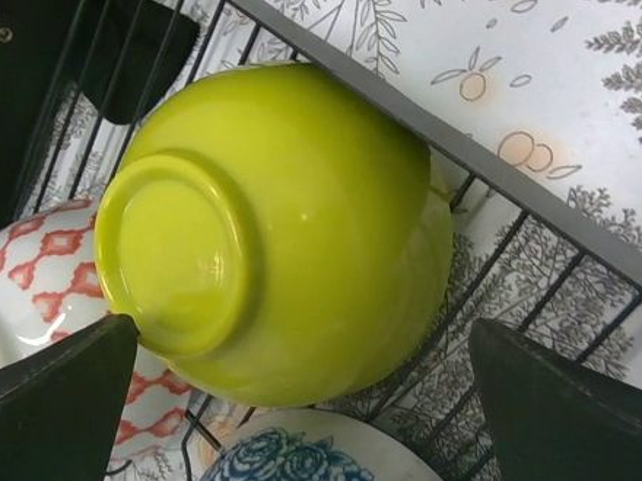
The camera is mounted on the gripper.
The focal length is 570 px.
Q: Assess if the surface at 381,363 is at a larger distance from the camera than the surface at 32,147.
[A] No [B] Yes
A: A
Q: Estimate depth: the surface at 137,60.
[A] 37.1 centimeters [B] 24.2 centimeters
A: B
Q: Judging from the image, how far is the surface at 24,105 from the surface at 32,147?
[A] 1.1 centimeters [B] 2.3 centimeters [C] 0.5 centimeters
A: B
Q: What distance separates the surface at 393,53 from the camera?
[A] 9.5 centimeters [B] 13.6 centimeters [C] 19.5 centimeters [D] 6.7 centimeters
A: C
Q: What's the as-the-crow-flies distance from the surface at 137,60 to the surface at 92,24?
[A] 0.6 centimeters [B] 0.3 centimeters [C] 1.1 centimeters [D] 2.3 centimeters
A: D
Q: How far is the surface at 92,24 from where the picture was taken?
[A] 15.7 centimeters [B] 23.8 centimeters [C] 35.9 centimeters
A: B
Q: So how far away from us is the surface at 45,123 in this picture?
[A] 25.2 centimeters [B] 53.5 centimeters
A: A
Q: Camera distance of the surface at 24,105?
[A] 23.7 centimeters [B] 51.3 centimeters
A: A
